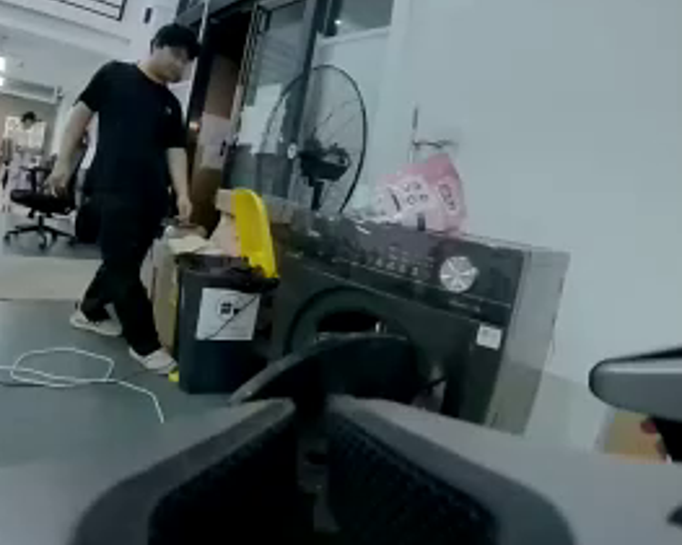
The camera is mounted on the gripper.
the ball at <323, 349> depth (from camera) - not in this picture
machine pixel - <449, 304>
